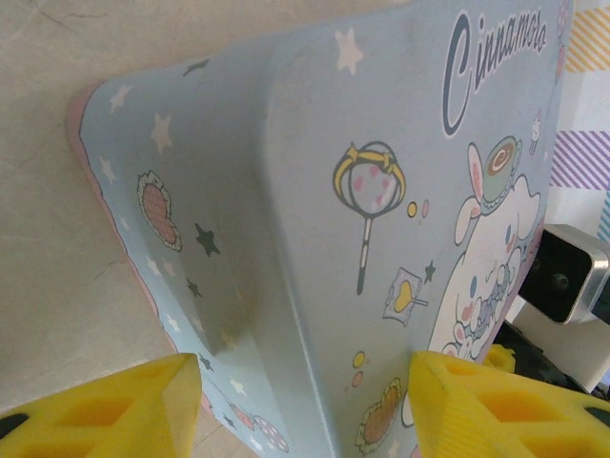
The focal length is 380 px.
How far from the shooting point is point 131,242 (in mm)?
95

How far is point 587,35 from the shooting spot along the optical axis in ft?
1.853

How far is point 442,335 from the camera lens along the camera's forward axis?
0.329 ft

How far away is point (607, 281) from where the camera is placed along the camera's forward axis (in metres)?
0.176

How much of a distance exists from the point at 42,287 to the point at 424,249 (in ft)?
0.306

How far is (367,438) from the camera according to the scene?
0.272 feet

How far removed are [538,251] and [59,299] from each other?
8.48 inches

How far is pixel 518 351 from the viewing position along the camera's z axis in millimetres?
191

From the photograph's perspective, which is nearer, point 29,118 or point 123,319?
point 29,118

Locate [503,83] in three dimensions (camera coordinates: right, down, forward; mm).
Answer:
(51, -37, 93)

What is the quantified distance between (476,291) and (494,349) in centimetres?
9.0

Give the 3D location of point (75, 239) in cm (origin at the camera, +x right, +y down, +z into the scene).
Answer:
(-5.9, 0.3, 9.7)

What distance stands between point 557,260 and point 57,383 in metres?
0.217

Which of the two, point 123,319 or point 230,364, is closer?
point 230,364

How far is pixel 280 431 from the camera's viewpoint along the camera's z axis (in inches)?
3.41

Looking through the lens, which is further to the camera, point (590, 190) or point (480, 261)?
point (590, 190)

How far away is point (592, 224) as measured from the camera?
583mm

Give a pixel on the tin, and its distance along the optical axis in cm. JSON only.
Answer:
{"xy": [314, 191], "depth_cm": 5.2}
